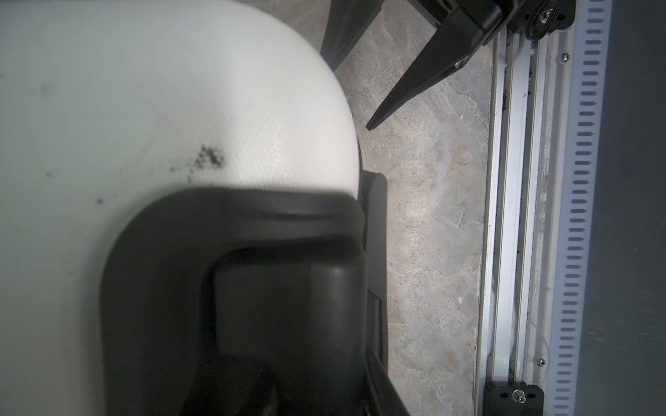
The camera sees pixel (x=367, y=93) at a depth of eleven inches.
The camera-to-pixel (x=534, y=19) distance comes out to eleven inches.
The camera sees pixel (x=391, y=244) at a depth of twelve inches.
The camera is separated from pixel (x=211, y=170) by two inches.
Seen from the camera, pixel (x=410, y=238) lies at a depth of twelve inches.
